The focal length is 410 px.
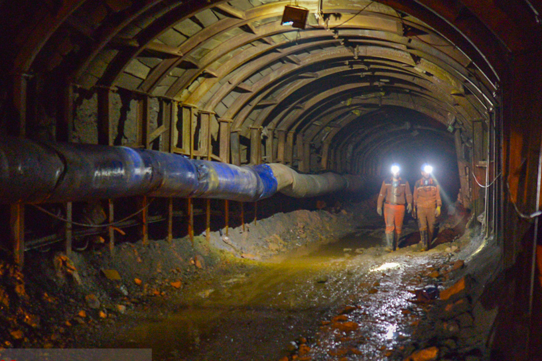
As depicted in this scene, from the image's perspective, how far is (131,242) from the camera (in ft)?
23.7

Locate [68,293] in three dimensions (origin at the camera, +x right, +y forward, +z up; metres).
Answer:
(-2.64, 5.34, -1.47)

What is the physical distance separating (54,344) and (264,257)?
569cm

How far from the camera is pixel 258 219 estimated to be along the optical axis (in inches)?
449

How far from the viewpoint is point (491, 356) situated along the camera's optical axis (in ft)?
11.6

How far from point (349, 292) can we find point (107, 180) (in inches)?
151

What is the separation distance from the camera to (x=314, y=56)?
9.26 metres

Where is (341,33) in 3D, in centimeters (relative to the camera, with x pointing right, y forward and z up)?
(132, 757, 274)

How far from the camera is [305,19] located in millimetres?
6166

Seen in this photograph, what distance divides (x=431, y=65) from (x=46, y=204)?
7.36 m

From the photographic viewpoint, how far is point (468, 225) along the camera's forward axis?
1013 centimetres

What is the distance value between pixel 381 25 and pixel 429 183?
15.1ft

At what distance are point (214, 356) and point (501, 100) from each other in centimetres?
431

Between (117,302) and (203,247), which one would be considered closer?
(117,302)

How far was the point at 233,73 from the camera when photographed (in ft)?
29.9

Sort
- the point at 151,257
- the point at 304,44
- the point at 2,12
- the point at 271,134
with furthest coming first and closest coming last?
the point at 271,134 → the point at 304,44 → the point at 151,257 → the point at 2,12

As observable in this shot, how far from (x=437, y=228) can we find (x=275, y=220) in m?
4.57

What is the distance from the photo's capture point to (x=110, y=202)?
656cm

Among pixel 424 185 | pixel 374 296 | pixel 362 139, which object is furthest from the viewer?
pixel 362 139

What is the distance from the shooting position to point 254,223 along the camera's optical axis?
1105 centimetres

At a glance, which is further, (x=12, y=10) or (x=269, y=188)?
(x=269, y=188)

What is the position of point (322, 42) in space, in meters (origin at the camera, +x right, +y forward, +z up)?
(1.06, 8.34, 2.82)
